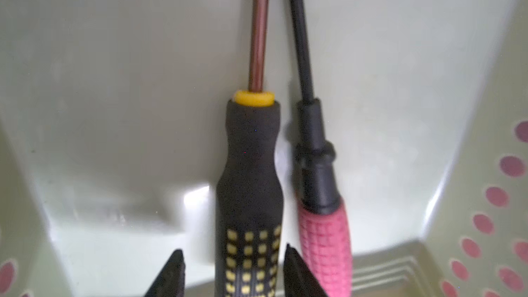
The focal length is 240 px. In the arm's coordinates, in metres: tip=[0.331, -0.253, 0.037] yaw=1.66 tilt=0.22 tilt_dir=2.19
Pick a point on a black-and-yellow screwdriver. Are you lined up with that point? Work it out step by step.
Black-and-yellow screwdriver: pixel (247, 197)
Spot straight below the gripper: (237, 253)
Offset right in the image ≈ 0.002 m
Offset up in the image ≈ 0.027 m
Image right, in the arm's axes = (cos(yaw), sin(yaw)) = (cos(1.66), sin(1.66)) = (-0.089, 0.996)
Image up, in the arm's axes = (-sin(yaw), cos(yaw)) = (-0.996, -0.089)
Move = offset right * image right + offset up * image up = 0.002 * (-0.089, 0.996) + 0.027 * (-0.996, -0.089) = (-0.027, 0.000) m
New position = tip + move = (0.331, -0.253) + (-0.027, 0.000) = (0.304, -0.253) m
Length of the move = sqrt((-0.027)^2 + 0.000^2) = 0.027 m
Lined up (within 0.02 m)? 0.027 >= 0.02, so no
